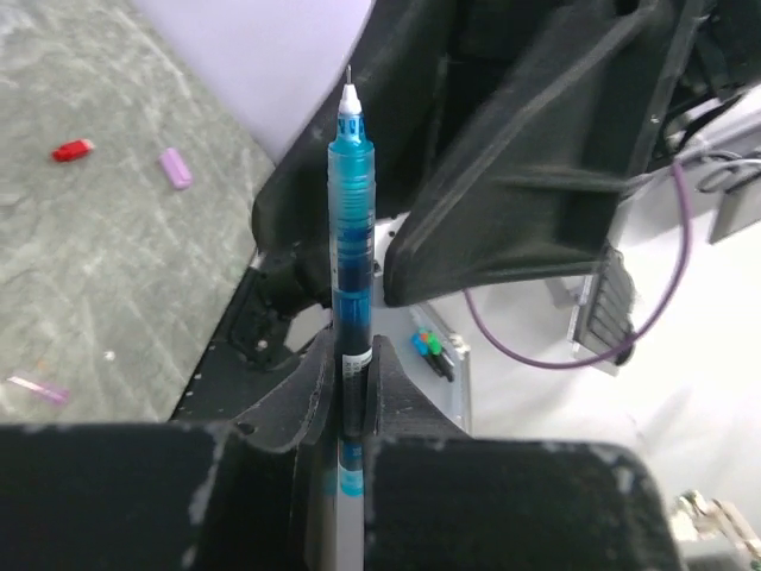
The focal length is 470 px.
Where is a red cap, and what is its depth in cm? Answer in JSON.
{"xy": [73, 149], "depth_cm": 42.7}
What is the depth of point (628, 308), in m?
0.863
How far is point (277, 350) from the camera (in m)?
0.550
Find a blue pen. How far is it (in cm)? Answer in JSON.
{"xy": [348, 238], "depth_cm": 9.9}
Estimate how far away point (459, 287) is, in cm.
10.6
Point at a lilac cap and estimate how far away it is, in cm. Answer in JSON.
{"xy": [176, 168], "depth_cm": 52.6}
